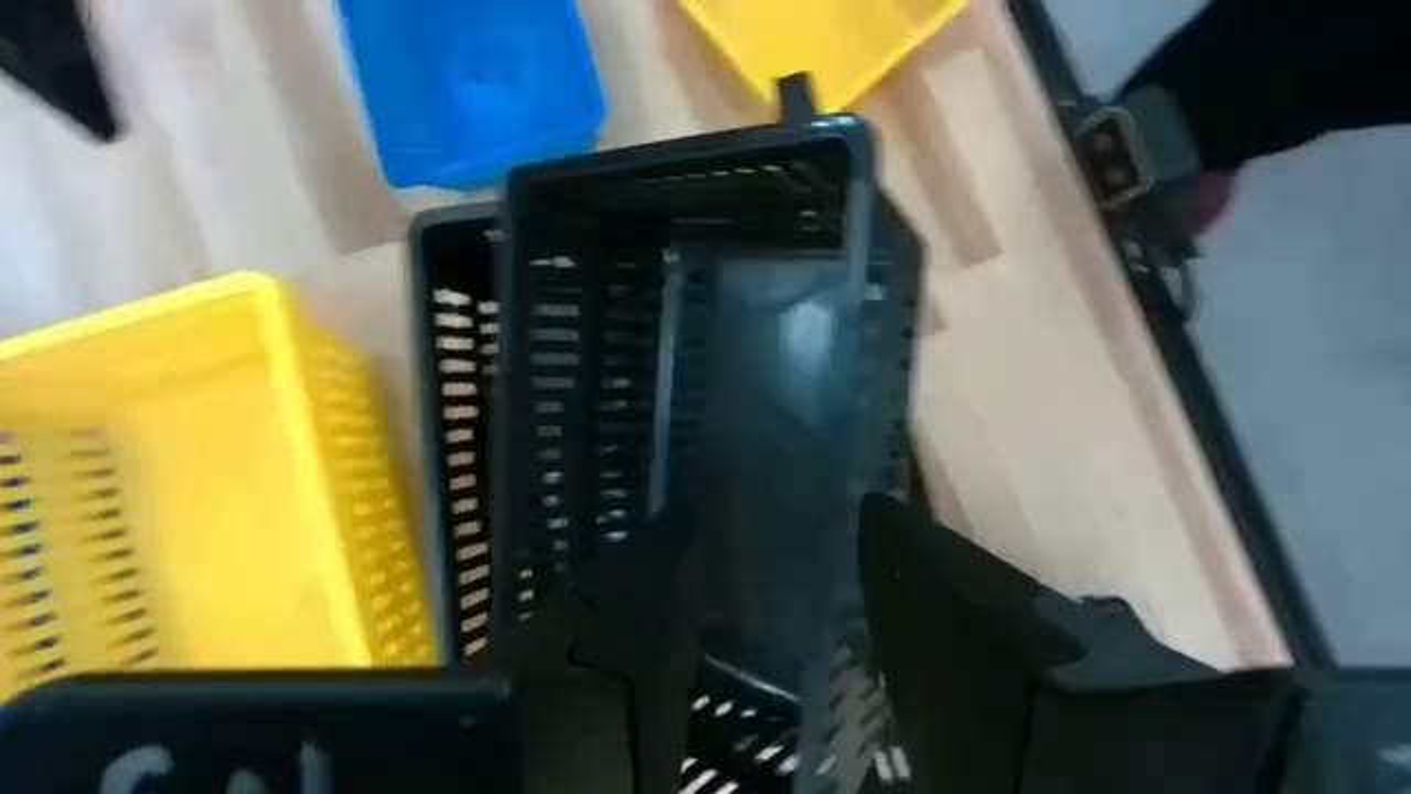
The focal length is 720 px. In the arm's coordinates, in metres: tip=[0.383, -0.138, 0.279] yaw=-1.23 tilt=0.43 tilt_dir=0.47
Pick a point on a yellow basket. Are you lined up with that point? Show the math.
Yellow basket: pixel (208, 550)
Spot straight below the gripper: (763, 478)
Gap right in the image ≈ -0.192 m
Gap up in the image ≈ -0.020 m
Image right, in the arm's axes = (cos(yaw), sin(yaw)) = (cos(-1.23), sin(-1.23)) = (0.334, -0.942)
Image up, in the arm's axes = (-sin(yaw), cos(yaw)) = (0.942, 0.334)
Move = gap right × image right + gap up × image up = -0.192 × (0.334, -0.942) + (-0.020) × (0.942, 0.334) = (-0.083, 0.174) m
Goal = tip + move = (0.383, -0.138) + (-0.083, 0.174) = (0.300, 0.036) m
Length of the move = √((-0.083)² + 0.174²) = 0.193 m
Lined up (within 0.02 m)? 0.193 ≥ 0.02, so no
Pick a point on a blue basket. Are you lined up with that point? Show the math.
Blue basket: pixel (477, 76)
Spot straight below the gripper: (763, 478)
Gap right in the image ≈ -0.160 m
Gap up in the image ≈ 0.230 m
Image right, in the arm's axes = (cos(yaw), sin(yaw)) = (cos(-1.23), sin(-1.23)) = (0.334, -0.942)
Image up, in the arm's axes = (-sin(yaw), cos(yaw)) = (0.942, 0.334)
Move = gap right × image right + gap up × image up = -0.160 × (0.334, -0.942) + 0.230 × (0.942, 0.334) = (0.163, 0.228) m
Goal = tip + move = (0.383, -0.138) + (0.163, 0.228) = (0.546, 0.090) m
Length of the move = √(0.163² + 0.228²) = 0.280 m
Lined up (within 0.02 m)? 0.280 ≥ 0.02, so no
